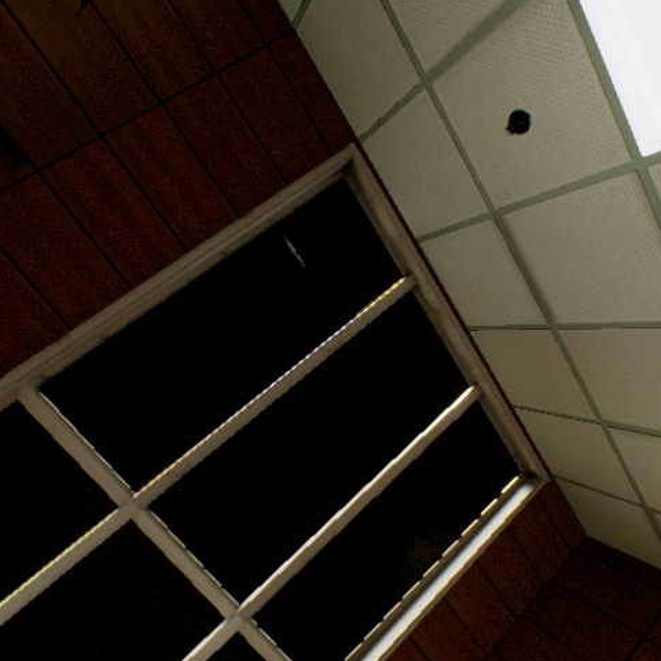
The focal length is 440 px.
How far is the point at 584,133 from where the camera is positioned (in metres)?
2.47

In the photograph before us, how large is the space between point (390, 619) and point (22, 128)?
5182mm

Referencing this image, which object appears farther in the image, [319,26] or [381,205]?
[381,205]

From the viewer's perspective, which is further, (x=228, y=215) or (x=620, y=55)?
(x=228, y=215)

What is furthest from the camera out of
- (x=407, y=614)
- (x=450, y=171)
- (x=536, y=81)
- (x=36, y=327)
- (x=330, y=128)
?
(x=407, y=614)

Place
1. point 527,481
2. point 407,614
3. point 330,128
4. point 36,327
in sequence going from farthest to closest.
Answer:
point 527,481 → point 407,614 → point 330,128 → point 36,327

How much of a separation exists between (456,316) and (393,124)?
1.85 meters

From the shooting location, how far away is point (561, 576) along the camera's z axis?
4.83 metres

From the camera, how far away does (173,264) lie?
333 centimetres

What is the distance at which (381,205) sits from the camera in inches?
159

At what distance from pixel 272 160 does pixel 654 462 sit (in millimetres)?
3904

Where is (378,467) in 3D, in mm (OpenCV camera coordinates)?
(460, 1352, 4227)

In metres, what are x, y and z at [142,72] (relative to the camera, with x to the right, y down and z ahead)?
(-1.38, -1.87, 3.29)

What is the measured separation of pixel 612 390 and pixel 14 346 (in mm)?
4356

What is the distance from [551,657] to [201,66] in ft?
20.1

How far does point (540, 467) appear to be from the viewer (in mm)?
4770

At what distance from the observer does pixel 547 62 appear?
241cm

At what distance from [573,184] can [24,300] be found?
11.8 feet

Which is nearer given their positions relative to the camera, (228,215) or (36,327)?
(36,327)

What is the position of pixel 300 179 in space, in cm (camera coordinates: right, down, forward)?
(-26, -124, 373)

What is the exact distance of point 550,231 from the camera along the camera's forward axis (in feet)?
9.84

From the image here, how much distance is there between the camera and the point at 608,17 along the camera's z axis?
2.10m

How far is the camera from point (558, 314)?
3.37 meters
